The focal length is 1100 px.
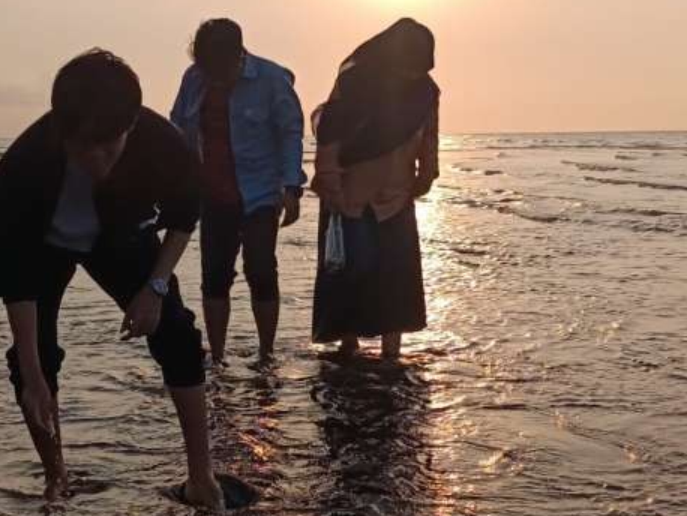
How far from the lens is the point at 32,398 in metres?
3.58

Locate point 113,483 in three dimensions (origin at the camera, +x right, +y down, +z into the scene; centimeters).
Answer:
(-83, 81, 395)

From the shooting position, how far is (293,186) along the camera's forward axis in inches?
251

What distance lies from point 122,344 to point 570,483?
11.8 feet

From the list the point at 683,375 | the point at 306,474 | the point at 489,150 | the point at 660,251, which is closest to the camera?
the point at 306,474

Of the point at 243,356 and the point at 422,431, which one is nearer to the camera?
the point at 422,431

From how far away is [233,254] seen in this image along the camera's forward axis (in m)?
6.48

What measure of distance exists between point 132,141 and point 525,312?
5.30 m

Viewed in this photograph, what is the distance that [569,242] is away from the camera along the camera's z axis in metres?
13.8

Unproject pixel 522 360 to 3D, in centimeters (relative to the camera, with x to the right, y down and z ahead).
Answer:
(103, 59, 646)

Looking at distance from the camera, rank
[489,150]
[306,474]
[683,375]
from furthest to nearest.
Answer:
[489,150]
[683,375]
[306,474]

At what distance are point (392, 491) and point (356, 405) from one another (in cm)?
137

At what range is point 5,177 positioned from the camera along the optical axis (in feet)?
11.1

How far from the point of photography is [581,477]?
163 inches

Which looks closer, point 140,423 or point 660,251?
point 140,423

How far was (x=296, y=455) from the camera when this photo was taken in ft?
14.6

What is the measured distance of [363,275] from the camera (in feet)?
21.2

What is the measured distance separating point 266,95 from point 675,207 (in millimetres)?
15125

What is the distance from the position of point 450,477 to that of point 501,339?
10.2 feet

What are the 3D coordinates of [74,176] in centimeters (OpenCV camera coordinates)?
(-87, -26, 349)

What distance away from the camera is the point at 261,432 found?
4.79 m

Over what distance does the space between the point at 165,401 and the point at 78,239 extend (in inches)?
74.2
